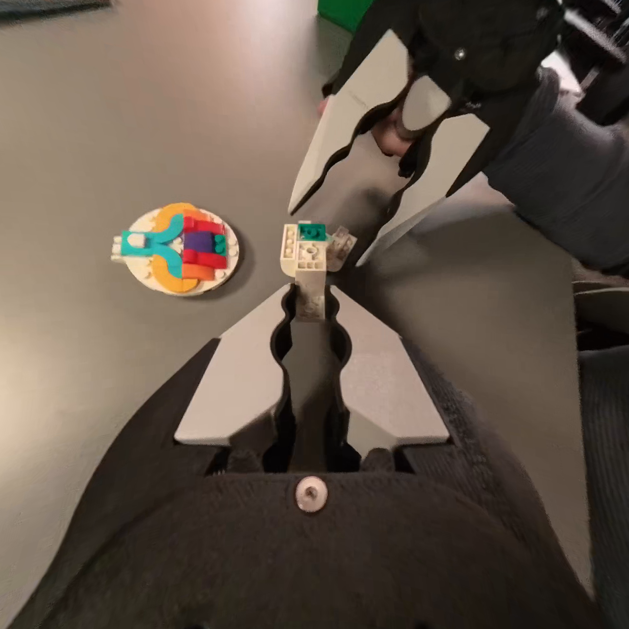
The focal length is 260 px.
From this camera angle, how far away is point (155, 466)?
5.8 centimetres

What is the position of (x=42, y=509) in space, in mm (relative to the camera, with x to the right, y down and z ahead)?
(-112, 80, 109)

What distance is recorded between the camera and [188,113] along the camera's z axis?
0.731 ft

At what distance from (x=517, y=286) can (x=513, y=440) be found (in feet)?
0.45

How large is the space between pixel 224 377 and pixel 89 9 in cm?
38.8

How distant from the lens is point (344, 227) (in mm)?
215

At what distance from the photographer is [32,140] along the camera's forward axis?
17.6cm

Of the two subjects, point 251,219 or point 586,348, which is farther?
point 586,348

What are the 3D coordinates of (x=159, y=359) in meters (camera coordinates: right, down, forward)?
(-0.084, 0.024, 0.142)

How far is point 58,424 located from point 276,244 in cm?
15.3

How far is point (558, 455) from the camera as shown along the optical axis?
18.1cm

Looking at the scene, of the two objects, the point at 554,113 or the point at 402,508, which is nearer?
the point at 402,508

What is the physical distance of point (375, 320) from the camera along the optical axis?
105 mm

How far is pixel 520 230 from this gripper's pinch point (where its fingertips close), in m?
0.26

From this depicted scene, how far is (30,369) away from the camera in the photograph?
12.6 centimetres

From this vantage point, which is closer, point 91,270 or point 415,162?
point 91,270

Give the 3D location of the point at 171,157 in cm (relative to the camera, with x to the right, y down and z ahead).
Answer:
(-10.8, -11.9, 19.9)

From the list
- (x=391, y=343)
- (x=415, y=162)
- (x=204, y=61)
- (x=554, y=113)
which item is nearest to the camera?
(x=391, y=343)

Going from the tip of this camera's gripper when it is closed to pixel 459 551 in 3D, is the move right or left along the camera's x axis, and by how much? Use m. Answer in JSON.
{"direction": "right", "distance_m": 0.024}

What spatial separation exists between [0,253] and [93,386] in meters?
0.09

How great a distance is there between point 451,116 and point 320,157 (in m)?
0.08

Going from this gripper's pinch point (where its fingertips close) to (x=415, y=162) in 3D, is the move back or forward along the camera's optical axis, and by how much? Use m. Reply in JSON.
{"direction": "forward", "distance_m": 0.034}

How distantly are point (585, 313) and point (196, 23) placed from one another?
23.35 inches

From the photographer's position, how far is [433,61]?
0.14m

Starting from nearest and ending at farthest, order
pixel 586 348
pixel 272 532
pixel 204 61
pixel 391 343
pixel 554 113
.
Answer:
pixel 272 532 < pixel 391 343 < pixel 554 113 < pixel 204 61 < pixel 586 348

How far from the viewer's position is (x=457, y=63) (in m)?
0.14

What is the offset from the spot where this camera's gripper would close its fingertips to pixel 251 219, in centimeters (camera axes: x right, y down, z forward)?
(-4.7, -5.6, 4.3)
